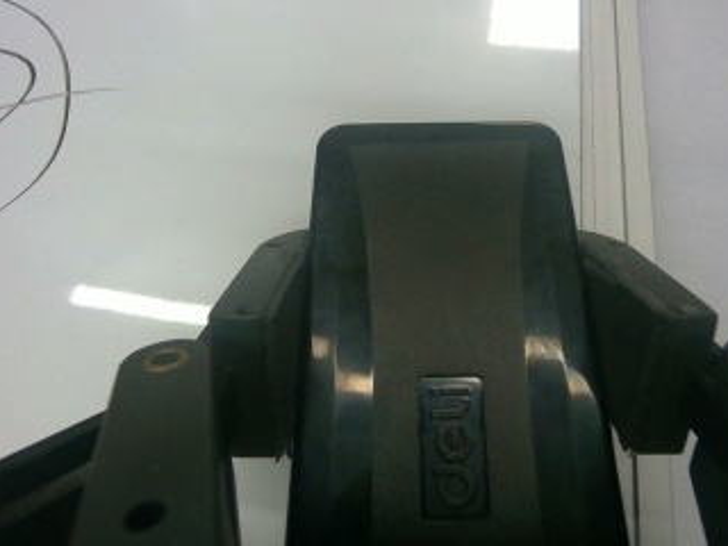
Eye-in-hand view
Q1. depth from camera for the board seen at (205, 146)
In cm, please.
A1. Approximately 14.2 cm.

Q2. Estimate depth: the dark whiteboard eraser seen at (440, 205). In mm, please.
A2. Approximately 87 mm.

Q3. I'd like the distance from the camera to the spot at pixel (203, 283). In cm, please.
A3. Approximately 12.5 cm.

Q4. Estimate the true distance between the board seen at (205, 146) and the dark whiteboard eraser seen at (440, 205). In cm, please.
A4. Approximately 8.3 cm.

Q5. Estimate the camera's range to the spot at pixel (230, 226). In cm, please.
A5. Approximately 13.1 cm.

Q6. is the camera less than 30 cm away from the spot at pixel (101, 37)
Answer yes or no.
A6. Yes.

